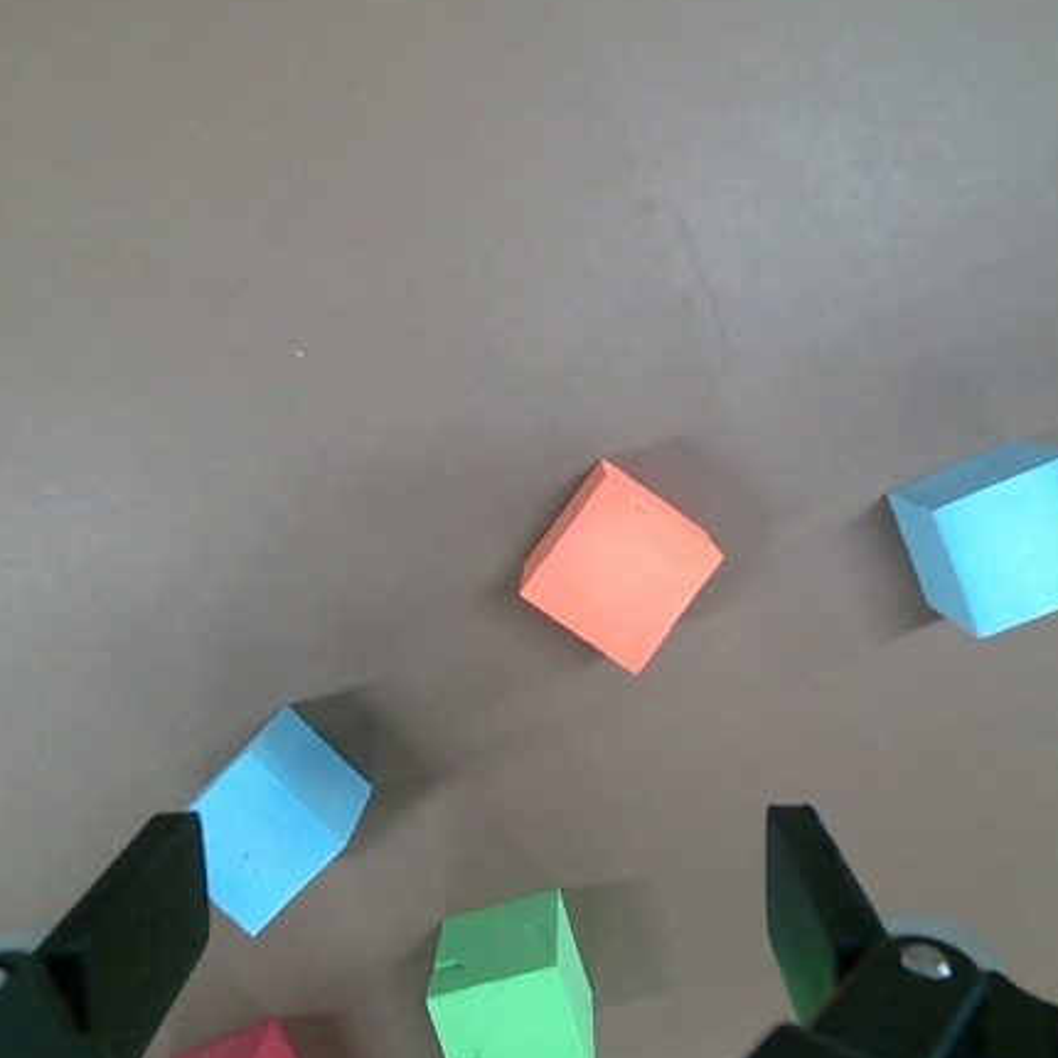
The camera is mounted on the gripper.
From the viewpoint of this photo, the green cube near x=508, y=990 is 16.0 inches away.
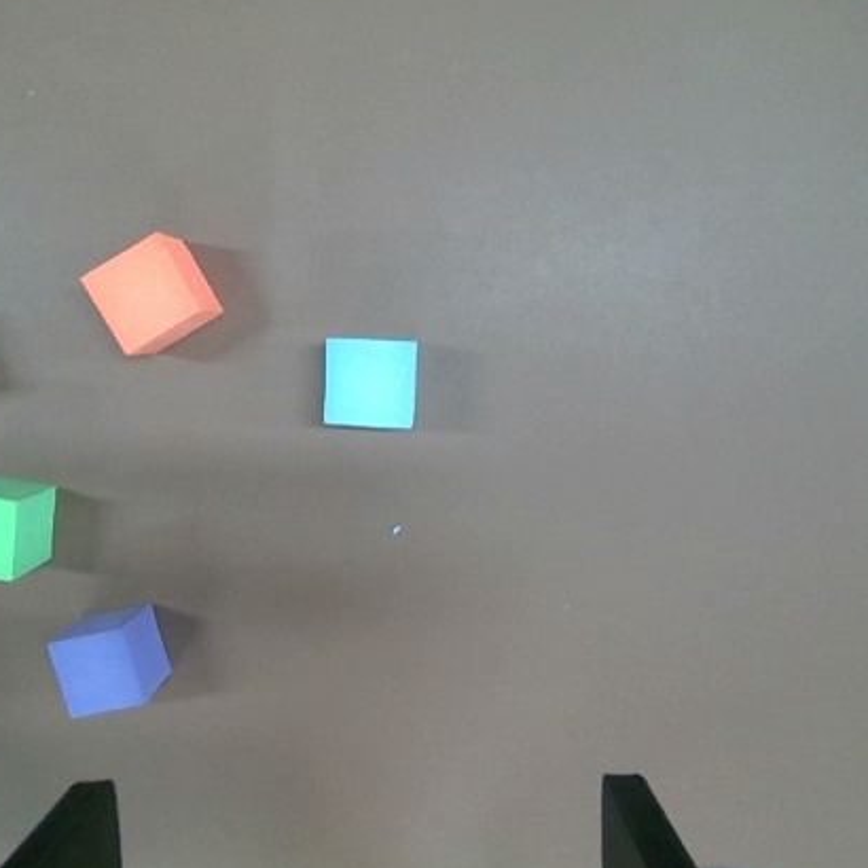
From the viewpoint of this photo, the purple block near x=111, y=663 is 23.3 inches away.
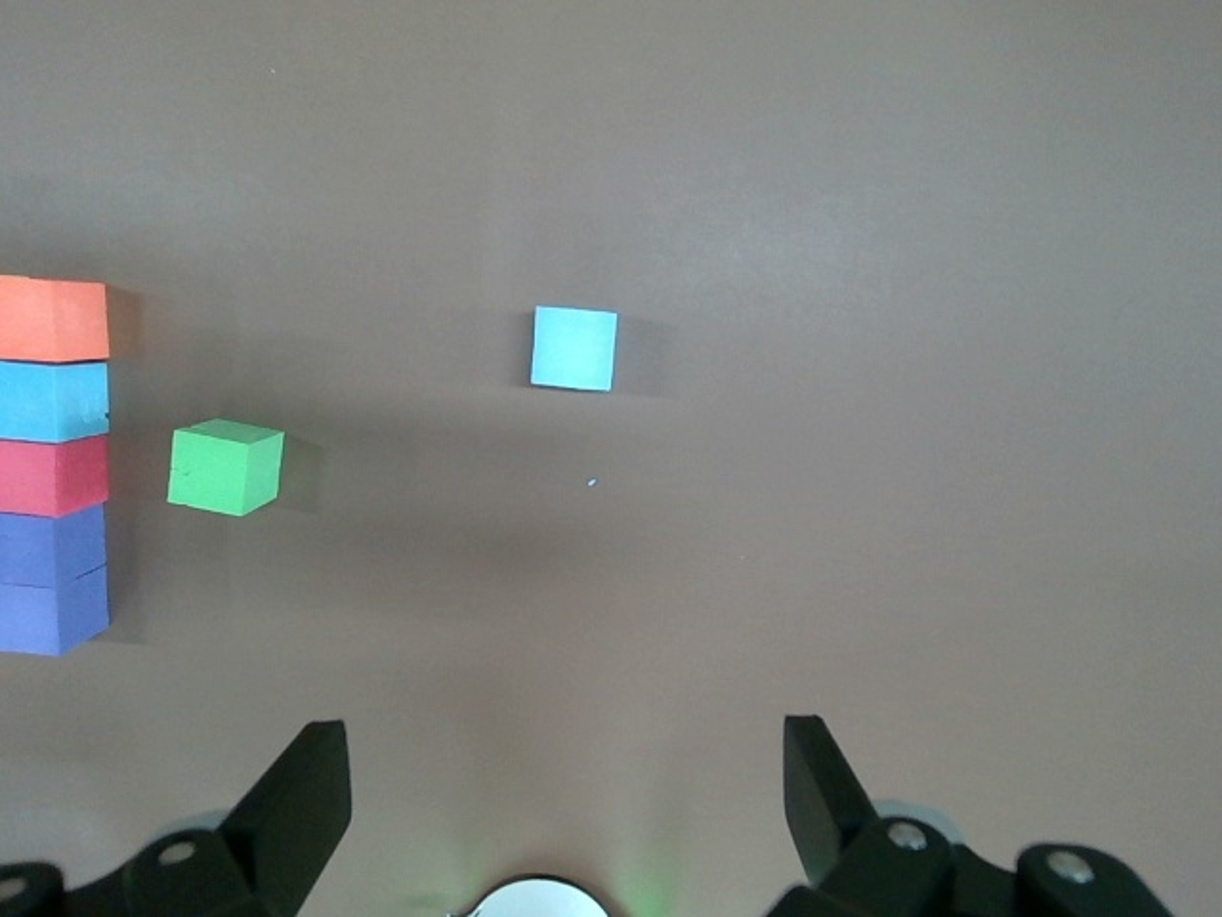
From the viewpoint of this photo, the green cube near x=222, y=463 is 22.5 inches away.
